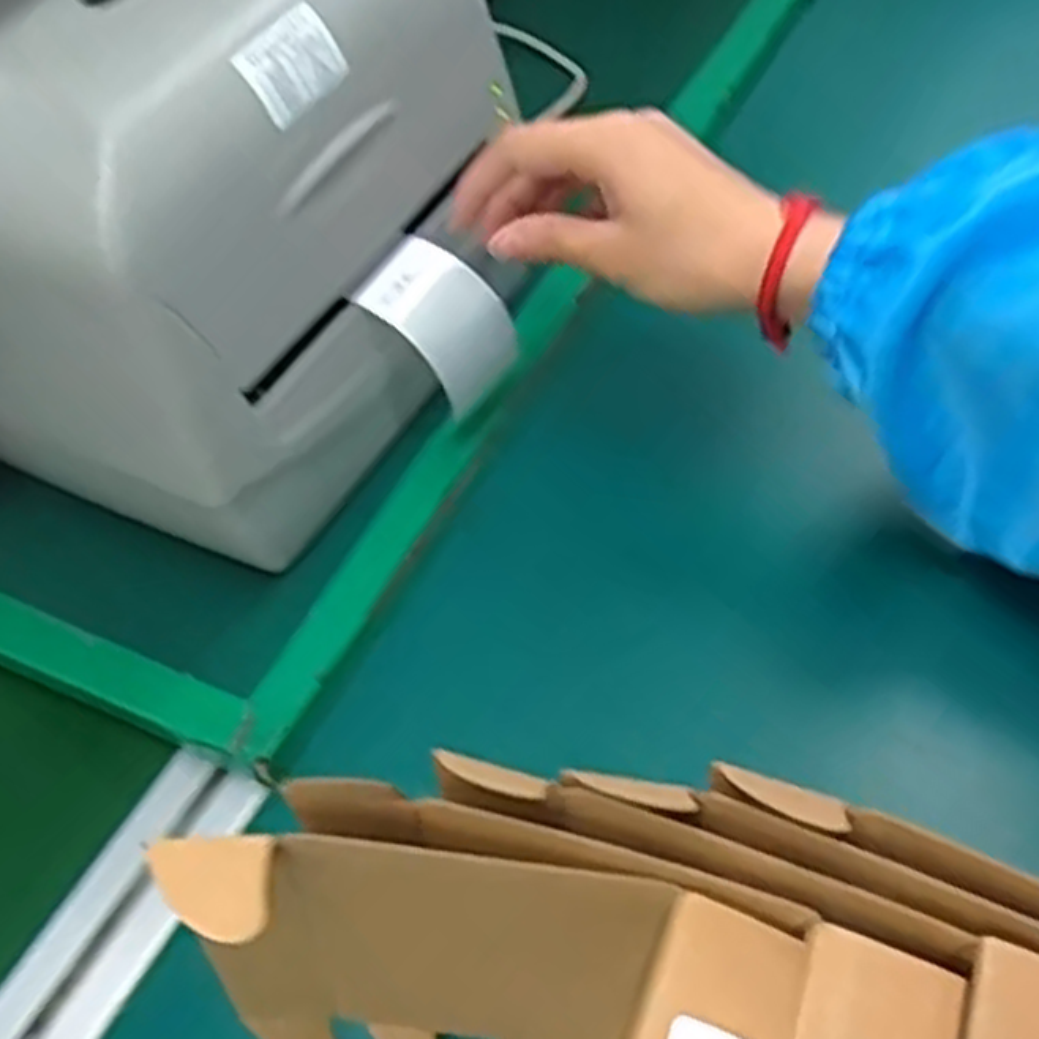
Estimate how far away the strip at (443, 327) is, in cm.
44.5
